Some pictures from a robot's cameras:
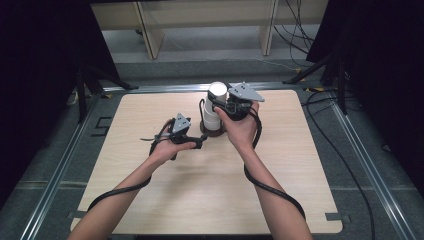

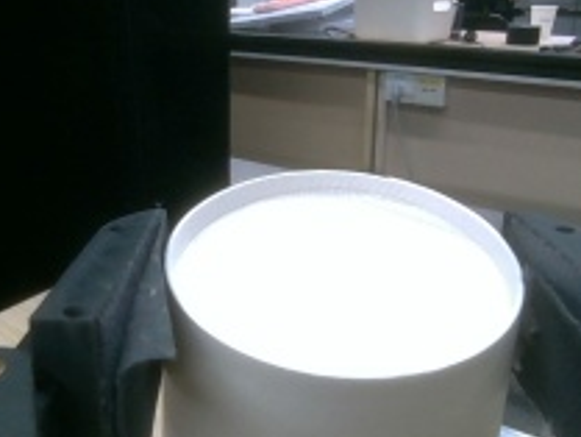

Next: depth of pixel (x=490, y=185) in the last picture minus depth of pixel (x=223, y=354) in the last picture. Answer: 1558 millimeters more distance.
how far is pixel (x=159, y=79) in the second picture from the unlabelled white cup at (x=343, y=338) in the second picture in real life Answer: Around 1397 millimeters.
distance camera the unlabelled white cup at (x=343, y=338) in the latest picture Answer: Roughly 77 millimeters from the viewpoint.
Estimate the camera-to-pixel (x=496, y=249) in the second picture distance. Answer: Roughly 93 millimeters from the viewpoint.
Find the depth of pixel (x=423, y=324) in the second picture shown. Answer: I'd estimate 80 millimeters.
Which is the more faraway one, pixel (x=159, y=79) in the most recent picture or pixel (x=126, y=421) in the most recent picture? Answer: Looks like pixel (x=159, y=79) in the most recent picture.
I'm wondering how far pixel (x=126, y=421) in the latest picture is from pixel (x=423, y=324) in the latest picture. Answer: It comes to 40 millimeters.
